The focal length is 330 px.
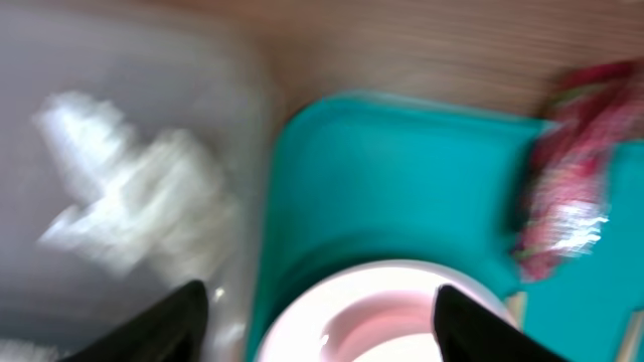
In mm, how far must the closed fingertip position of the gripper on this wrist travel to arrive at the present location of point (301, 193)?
134

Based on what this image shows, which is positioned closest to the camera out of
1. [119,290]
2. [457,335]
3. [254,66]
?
[457,335]

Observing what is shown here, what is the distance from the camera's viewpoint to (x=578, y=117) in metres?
0.189

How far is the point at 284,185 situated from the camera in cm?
22.2

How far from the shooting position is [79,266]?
0.751 feet

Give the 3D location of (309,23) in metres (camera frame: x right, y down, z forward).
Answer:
(-0.009, -0.101, 0.207)

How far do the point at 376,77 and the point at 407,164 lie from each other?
2.39 inches

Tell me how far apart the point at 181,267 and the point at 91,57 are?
0.485ft

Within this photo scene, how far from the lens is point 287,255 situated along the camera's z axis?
234 millimetres

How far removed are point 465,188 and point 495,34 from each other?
10.2 cm

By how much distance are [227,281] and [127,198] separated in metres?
0.086

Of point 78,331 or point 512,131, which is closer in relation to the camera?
point 512,131

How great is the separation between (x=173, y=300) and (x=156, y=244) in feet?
0.535

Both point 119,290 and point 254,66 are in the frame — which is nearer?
point 254,66

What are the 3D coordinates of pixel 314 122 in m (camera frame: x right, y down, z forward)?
(-0.006, -0.039, 0.213)

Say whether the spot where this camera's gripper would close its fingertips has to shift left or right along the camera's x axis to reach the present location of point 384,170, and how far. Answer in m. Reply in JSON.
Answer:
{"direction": "right", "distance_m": 0.043}

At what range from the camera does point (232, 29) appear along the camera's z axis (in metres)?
0.206

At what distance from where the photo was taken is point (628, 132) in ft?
0.713

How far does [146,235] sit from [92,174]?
0.053 m

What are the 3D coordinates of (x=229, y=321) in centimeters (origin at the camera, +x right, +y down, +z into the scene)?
(-6.9, 10.2, 23.9)

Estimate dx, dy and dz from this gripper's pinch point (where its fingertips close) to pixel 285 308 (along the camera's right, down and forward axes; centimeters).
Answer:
(-2.7, 5.9, 14.5)

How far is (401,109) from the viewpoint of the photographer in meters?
0.208

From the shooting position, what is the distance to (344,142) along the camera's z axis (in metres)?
0.219

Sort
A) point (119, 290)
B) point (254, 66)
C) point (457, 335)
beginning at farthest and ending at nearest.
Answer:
point (119, 290), point (254, 66), point (457, 335)

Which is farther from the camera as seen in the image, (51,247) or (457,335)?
(51,247)

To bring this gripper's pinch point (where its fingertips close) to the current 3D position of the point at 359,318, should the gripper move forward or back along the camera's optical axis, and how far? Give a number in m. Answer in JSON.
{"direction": "forward", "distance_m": 0.119}

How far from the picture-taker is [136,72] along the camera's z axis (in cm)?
20.6
